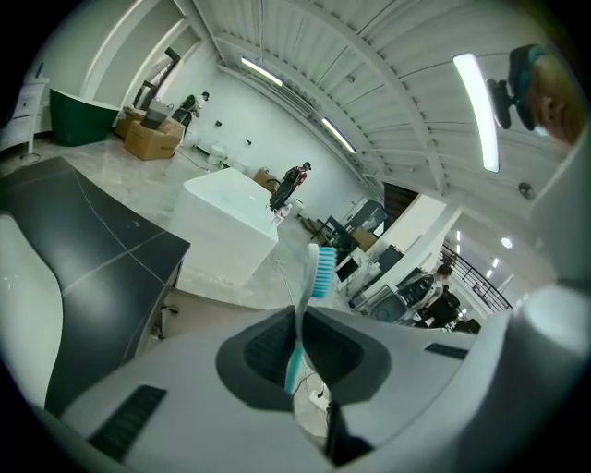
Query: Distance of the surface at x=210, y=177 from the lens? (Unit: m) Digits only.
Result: 1.050
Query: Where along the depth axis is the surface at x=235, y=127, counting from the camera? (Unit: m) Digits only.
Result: 3.291
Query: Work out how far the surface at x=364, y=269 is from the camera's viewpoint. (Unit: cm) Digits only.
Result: 216.4
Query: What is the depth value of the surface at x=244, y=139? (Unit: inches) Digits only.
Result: 139.1
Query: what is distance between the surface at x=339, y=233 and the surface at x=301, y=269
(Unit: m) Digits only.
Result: 1.494
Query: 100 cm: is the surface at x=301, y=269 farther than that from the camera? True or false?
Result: true
